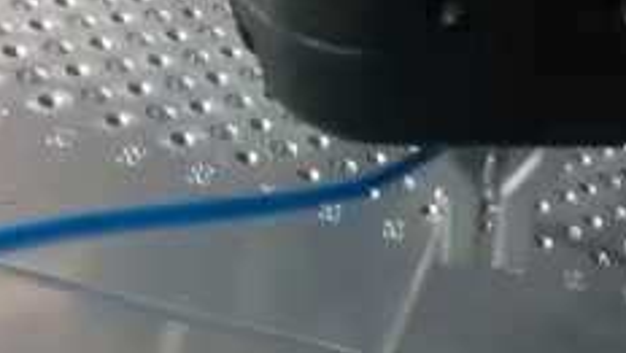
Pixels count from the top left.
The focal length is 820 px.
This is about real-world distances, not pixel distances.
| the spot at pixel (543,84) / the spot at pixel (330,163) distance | 187 millimetres. |
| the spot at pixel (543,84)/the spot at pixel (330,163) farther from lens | The spot at pixel (330,163). |
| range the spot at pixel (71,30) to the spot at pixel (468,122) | 234 millimetres. |
